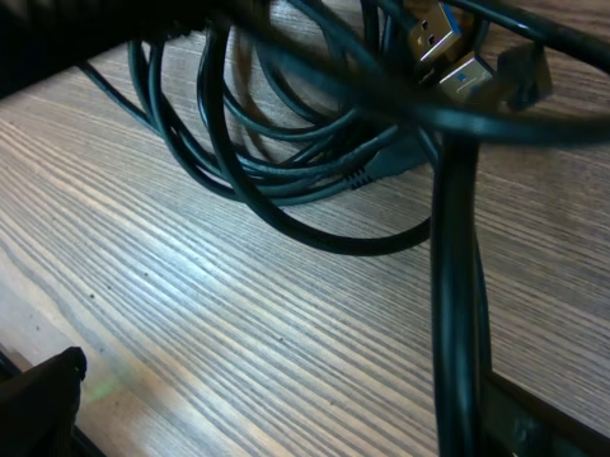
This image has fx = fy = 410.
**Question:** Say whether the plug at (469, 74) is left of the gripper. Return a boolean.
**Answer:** False

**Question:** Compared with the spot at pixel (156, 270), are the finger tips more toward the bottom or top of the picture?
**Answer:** Bottom.

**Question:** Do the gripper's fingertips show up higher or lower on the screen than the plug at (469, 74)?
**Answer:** Lower.

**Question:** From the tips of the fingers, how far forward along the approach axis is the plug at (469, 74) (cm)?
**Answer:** 6.6 centimeters.

